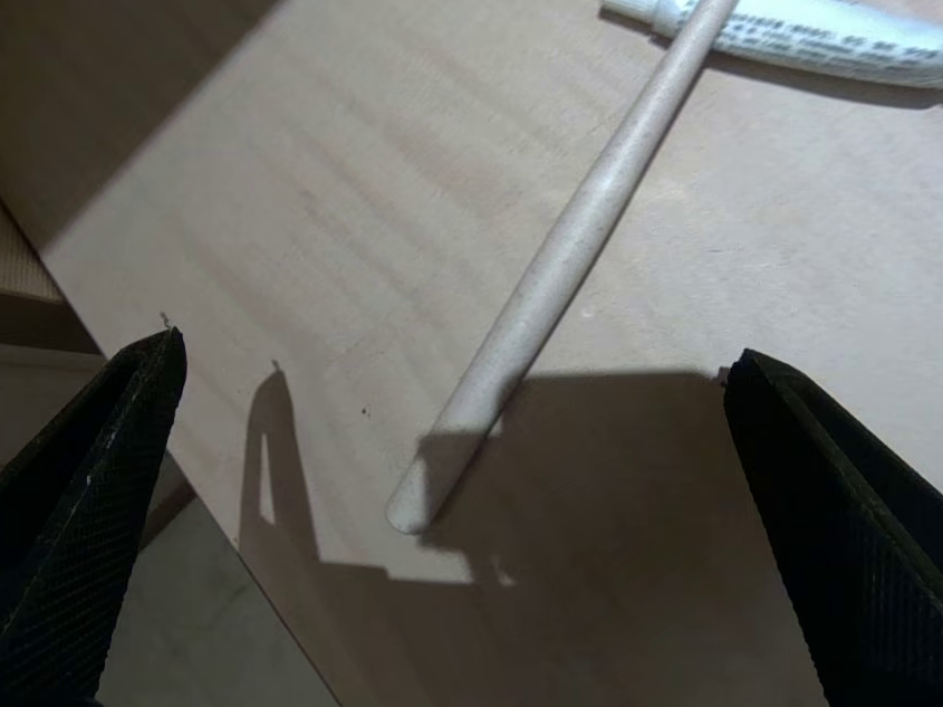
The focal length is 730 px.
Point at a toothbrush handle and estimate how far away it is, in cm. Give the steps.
Position in the image: (565, 252)
Opposite edges: (546, 234), (594, 264)
Apparent size = sqrt((594 - 546)^2 + (264 - 234)^2) = 57 px
Actual size ≈ 1.1 cm
Depth = focal length * actual size / apparent size = 730 * 1.1 / 57 = 14.1 cm
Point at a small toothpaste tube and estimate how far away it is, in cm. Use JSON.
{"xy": [820, 30], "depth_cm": 12.2}
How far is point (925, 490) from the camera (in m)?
0.082
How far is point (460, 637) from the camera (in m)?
0.150
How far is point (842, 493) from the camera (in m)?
0.084
